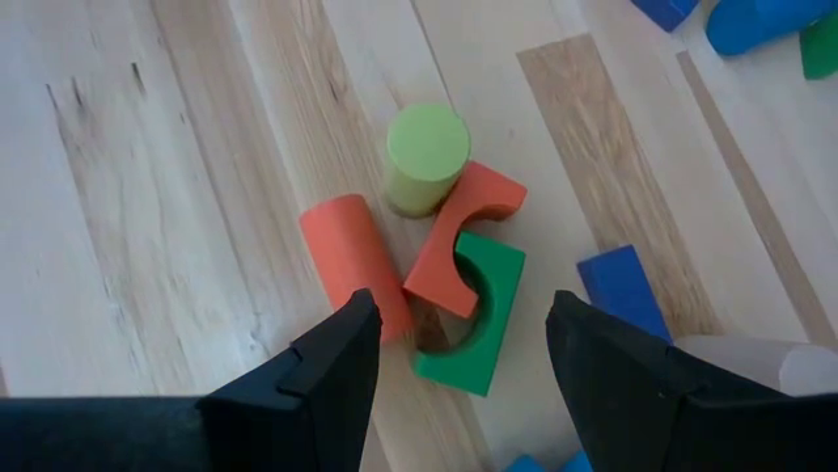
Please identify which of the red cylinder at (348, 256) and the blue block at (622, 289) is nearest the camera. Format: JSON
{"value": "red cylinder"}
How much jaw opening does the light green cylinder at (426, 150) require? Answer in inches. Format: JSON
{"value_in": 1.1}
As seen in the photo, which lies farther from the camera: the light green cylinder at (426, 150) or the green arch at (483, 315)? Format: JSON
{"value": "green arch"}
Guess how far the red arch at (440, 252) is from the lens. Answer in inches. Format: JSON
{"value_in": 6.7}
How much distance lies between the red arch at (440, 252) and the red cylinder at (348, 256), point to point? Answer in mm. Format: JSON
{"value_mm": 36}
